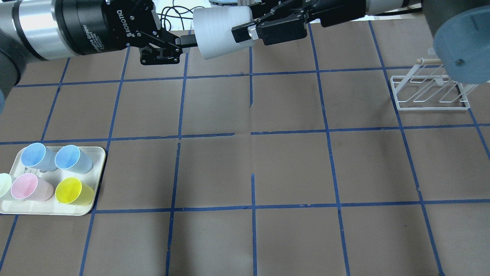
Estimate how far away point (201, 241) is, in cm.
75.2
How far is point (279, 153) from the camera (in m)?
0.850
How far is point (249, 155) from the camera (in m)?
0.855
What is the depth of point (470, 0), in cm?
25.3
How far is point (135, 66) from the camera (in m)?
1.034
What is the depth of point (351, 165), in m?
0.823
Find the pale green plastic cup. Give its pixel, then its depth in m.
(6, 181), 0.793 m
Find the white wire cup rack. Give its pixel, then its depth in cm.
(428, 89), 89.8 cm
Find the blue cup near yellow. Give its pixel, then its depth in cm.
(71, 157), 84.2 cm
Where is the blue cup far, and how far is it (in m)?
(35, 155), 0.842 m
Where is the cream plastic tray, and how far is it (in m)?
(12, 204), 0.827 m
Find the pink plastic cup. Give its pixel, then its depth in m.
(27, 186), 0.803 m
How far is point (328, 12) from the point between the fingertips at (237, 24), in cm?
13.7
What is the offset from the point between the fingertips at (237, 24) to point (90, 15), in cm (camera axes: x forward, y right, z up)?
-8.7, -17.6, -2.6
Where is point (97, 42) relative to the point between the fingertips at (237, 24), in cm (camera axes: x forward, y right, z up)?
-6.8, -17.9, -5.2
